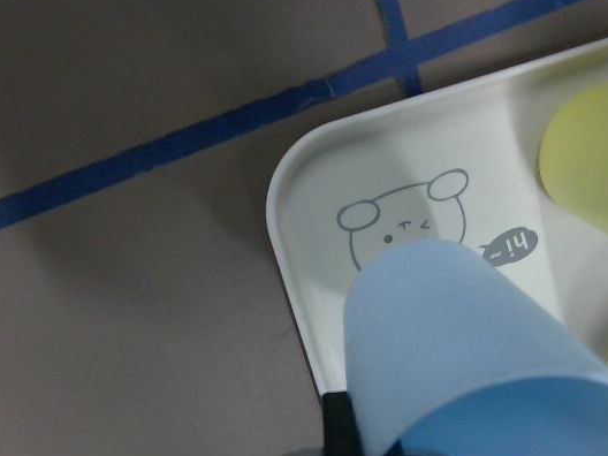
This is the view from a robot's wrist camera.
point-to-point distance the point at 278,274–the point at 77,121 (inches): 3.6
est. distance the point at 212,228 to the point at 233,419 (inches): 3.3
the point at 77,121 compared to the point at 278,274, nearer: point at 77,121
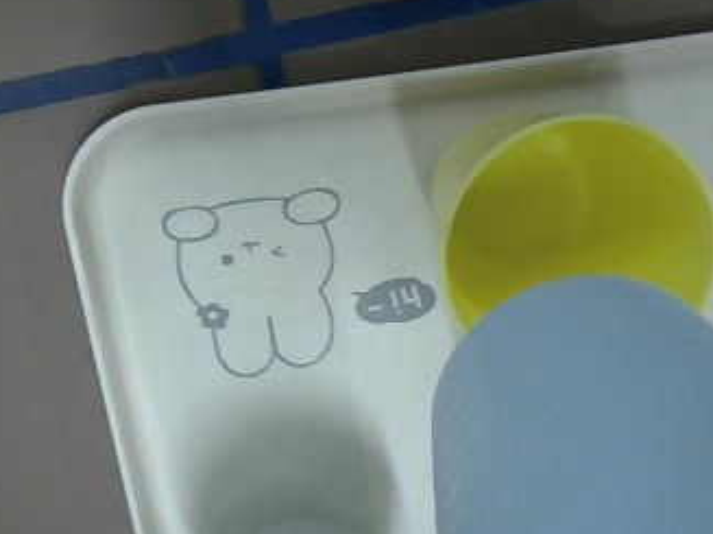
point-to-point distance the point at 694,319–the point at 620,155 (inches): 5.6
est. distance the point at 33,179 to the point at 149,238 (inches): 1.6
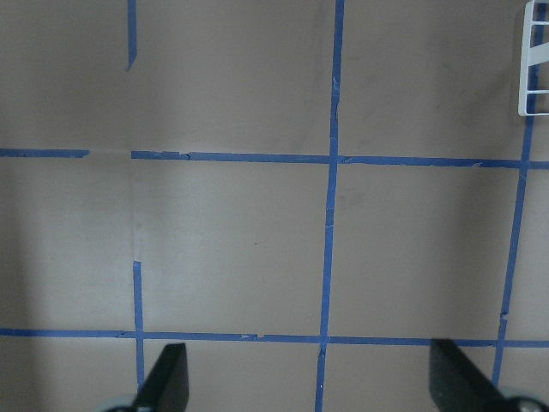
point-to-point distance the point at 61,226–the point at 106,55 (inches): 8.7
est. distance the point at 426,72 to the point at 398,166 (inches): 4.6
